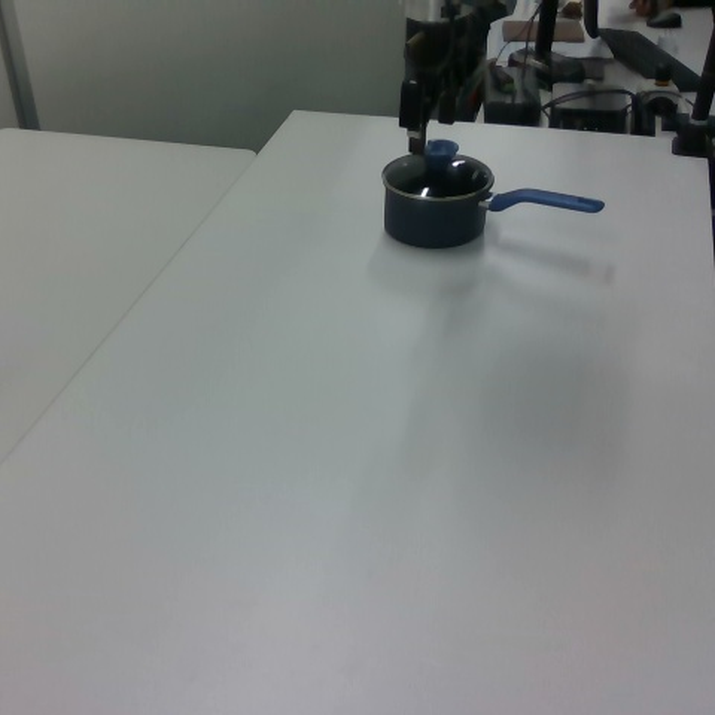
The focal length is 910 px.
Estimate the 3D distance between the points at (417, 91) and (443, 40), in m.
0.065
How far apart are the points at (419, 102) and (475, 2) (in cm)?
16.8
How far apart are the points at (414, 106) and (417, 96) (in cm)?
1.4
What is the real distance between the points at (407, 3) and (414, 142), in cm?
17.0
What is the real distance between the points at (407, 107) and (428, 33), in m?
0.090
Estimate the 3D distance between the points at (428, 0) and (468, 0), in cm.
10.6
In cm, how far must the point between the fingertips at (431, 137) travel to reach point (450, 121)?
4.5
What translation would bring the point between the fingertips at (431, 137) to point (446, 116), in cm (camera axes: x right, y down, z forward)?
2.4, -3.3, 2.0
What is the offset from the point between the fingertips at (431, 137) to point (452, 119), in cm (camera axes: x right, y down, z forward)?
3.2, -2.8, 1.7
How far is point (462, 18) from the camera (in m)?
1.110
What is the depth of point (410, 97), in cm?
112.3
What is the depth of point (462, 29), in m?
1.099
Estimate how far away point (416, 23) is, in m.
1.113
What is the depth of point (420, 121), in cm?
114.0
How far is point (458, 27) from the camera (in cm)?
109.2
